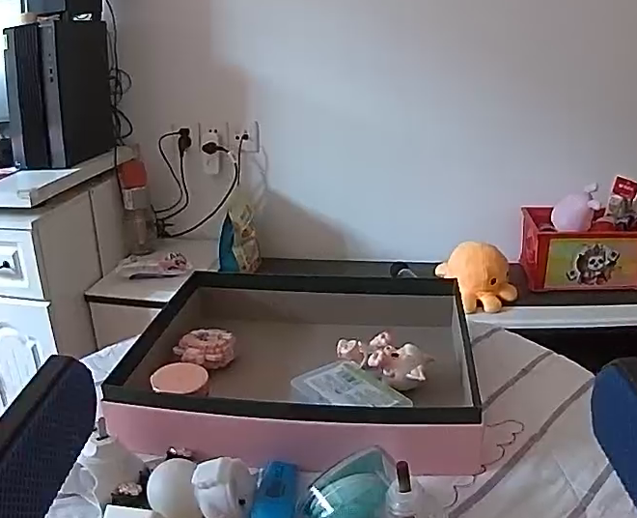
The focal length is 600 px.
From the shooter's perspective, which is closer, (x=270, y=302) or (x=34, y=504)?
(x=34, y=504)

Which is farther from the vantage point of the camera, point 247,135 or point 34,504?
point 247,135

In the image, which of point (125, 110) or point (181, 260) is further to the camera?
point (125, 110)

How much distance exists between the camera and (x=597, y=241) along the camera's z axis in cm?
135.4

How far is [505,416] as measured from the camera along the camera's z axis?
1.522 ft

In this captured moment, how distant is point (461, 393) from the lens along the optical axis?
492 millimetres

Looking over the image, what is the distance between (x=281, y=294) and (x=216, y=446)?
23.3 centimetres

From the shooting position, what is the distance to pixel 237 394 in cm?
50.4

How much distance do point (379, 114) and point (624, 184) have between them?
0.708 metres

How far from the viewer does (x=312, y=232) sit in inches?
65.86

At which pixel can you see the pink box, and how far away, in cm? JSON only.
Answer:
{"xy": [291, 442], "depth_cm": 41.1}

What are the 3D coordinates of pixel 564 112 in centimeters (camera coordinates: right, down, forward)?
(65.7, -38.1, 146.1)

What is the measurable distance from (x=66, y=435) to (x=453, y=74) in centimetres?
152.2

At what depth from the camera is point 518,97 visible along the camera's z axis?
1.467 m

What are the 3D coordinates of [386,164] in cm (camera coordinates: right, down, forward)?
(18.3, -25.2, 157.8)

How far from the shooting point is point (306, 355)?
571 millimetres

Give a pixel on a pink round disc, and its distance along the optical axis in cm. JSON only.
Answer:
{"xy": [179, 381], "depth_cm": 43.6}

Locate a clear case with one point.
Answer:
(350, 386)

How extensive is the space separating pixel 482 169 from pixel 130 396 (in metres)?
1.308

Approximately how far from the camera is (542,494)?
1.213ft
